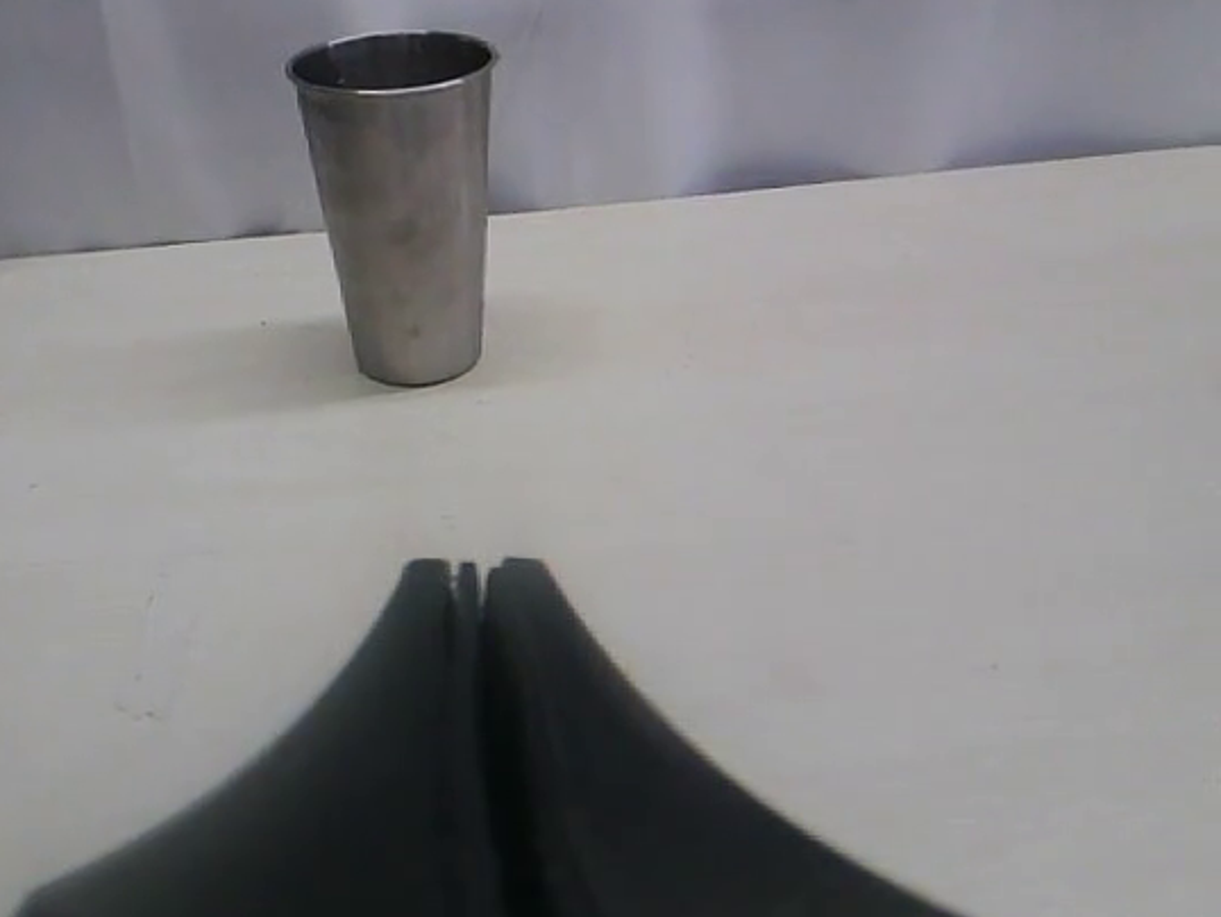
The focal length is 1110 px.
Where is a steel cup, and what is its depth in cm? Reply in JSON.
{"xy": [400, 207], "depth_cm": 46.1}
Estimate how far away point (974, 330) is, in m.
0.527
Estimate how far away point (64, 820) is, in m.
0.326
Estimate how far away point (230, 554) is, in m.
0.421
